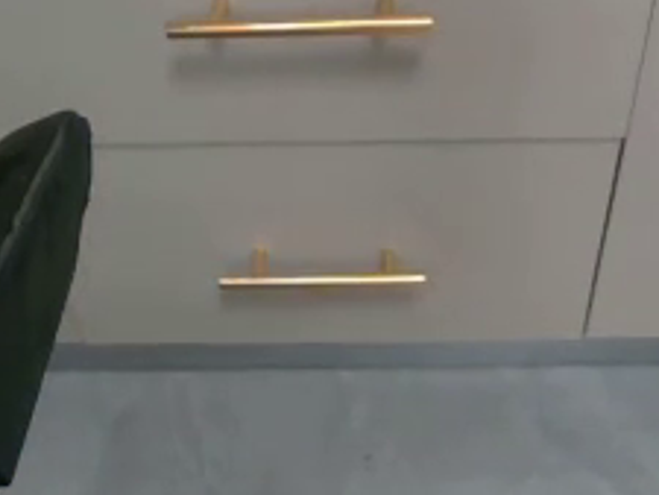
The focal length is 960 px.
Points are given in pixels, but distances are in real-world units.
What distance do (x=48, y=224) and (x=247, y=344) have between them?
74.0 cm

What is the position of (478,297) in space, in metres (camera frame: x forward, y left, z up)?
(0.770, -0.121, -0.039)

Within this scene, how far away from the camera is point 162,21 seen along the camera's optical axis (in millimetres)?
560

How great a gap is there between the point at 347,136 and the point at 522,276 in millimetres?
206

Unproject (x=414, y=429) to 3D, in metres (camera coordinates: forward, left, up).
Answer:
(0.794, -0.070, -0.147)

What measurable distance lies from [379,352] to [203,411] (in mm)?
156

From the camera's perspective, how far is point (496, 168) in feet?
2.129

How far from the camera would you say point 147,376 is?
33.56 inches

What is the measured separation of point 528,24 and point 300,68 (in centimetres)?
14.1

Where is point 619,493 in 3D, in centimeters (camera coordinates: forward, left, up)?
(74.0, -22.4, -18.8)

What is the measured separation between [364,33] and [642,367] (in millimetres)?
420

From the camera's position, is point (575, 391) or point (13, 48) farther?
point (575, 391)

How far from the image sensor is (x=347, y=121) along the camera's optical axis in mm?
618

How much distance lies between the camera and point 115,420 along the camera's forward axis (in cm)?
82.9

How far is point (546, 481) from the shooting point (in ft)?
2.471

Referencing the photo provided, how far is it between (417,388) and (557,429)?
4.74 inches

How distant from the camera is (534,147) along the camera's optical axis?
0.633 m

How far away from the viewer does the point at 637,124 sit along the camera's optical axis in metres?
0.613

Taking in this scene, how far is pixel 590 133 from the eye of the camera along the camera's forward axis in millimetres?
619
